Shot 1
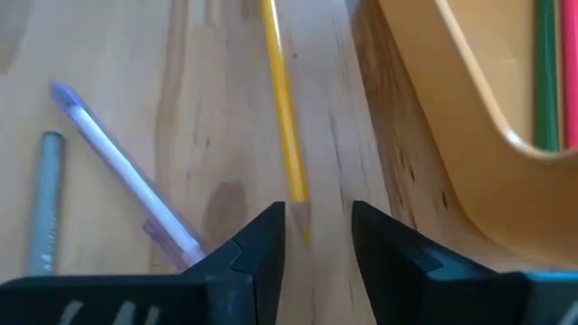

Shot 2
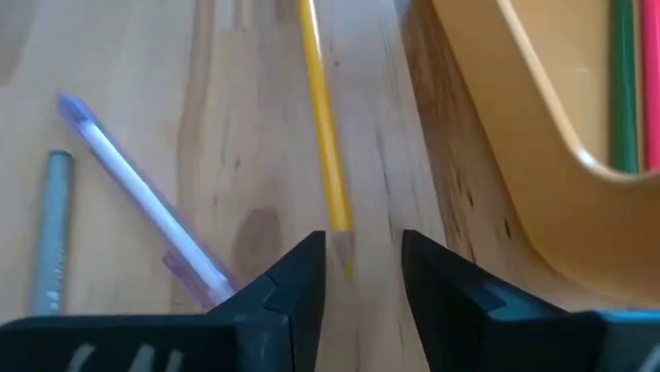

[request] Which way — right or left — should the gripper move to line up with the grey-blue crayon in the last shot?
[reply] Left
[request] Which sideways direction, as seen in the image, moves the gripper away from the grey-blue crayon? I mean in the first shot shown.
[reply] Right
